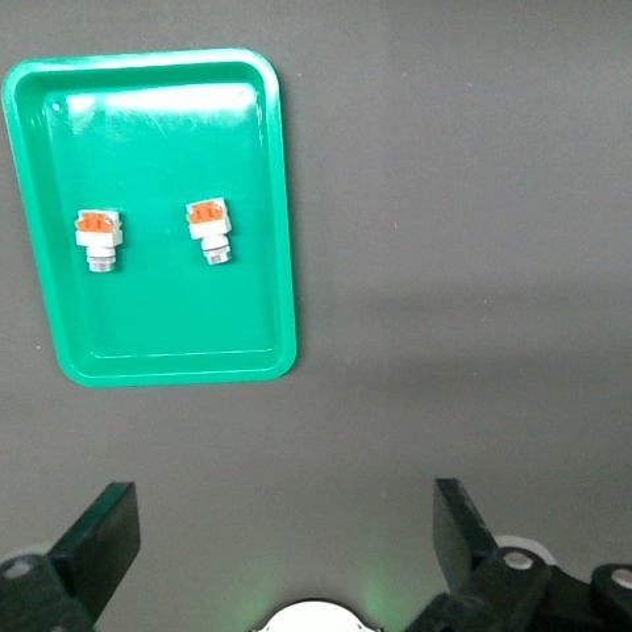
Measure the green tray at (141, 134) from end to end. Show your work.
Physical span: about 33.3 cm
Edge pixels: (138, 54), (159, 384)
Apparent span = sqrt((159 - 138)^2 + (384 - 54)^2) = 331 px
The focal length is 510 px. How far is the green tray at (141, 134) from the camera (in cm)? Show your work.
Depth = focal length * physical span / apparent span = 510 * 33.3 / 331 = 51.3 cm
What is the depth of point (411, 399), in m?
0.598
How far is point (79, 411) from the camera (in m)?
0.606
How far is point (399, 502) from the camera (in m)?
0.640
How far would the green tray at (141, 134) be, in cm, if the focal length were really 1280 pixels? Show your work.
Depth = focal length * physical span / apparent span = 1280 * 33.3 / 331 = 128.8 cm
